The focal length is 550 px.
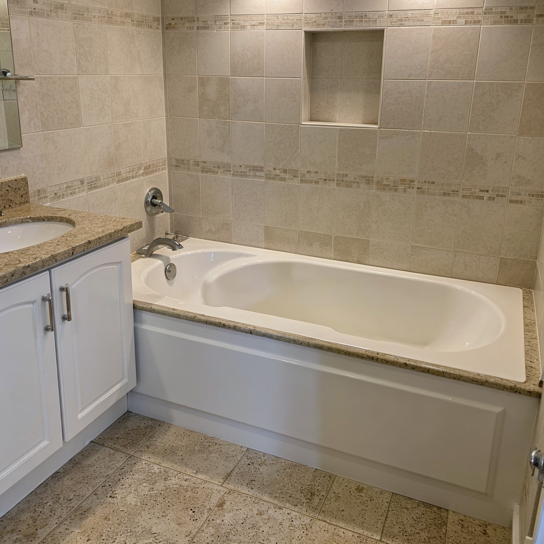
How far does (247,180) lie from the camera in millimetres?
2988

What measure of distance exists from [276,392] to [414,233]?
1.10 metres

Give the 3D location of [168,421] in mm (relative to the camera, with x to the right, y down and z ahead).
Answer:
(-470, 677, 2473)

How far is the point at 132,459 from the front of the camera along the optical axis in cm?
223

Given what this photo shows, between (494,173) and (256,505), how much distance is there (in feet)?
5.74

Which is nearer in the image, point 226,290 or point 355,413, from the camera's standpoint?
point 355,413

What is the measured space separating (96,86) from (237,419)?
1.63 m

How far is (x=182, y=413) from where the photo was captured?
2430 mm

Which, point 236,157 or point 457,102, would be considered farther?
point 236,157

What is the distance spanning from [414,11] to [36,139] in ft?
5.64

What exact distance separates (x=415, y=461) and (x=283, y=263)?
1.27 meters

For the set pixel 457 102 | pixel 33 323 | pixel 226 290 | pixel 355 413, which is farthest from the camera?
pixel 226 290

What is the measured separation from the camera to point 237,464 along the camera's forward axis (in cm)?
222

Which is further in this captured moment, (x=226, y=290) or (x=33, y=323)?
(x=226, y=290)

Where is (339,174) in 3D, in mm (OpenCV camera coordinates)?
(343, -494, 2766)

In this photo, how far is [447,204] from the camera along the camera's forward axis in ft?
8.54

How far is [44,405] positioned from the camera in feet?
6.02

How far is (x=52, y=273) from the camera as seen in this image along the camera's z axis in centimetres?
177

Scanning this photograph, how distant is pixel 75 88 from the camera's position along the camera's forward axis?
7.86 ft

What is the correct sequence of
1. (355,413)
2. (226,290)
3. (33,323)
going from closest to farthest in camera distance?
(33,323), (355,413), (226,290)

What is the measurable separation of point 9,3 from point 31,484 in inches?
70.6

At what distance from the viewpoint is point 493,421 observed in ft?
6.07

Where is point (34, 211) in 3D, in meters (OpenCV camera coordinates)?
(-0.94, -0.24, 2.16)
